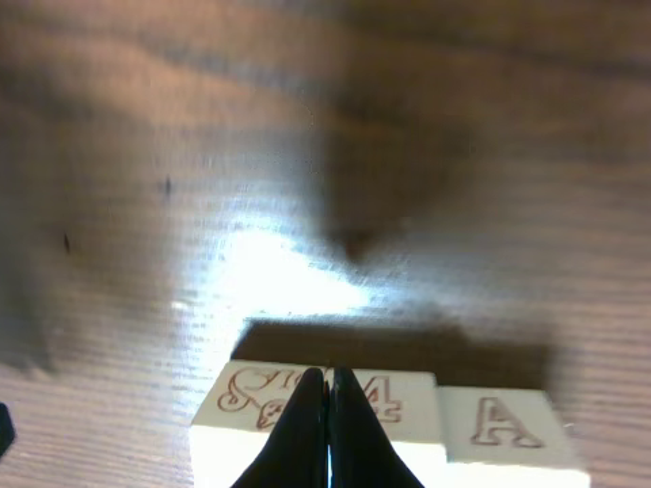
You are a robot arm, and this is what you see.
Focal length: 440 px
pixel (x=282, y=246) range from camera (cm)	12
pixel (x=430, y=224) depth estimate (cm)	11
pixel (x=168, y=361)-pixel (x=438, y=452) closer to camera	pixel (x=438, y=452)
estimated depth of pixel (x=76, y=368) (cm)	14
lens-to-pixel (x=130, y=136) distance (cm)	12
